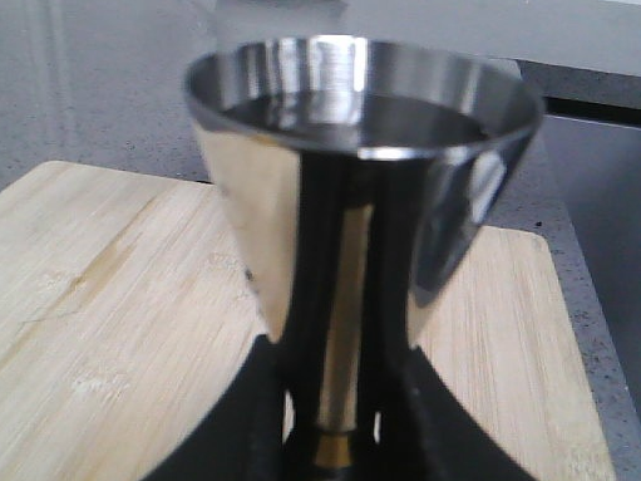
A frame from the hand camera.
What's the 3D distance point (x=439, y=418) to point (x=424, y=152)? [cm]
Roughly 3.9 centimeters.

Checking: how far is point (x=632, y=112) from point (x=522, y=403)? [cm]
Roughly 63.6 centimeters.

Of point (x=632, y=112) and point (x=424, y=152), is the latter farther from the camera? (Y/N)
N.

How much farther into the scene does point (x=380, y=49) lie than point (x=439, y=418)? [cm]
Roughly 2.2 centimeters.

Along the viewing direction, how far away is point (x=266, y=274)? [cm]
Roughly 8.1 centimeters.

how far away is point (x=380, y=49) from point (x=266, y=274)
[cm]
Roughly 4.8 centimeters.

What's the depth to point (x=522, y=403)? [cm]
Roughly 22.1 centimeters.

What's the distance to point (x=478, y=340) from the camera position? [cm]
Roughly 24.7 centimeters.

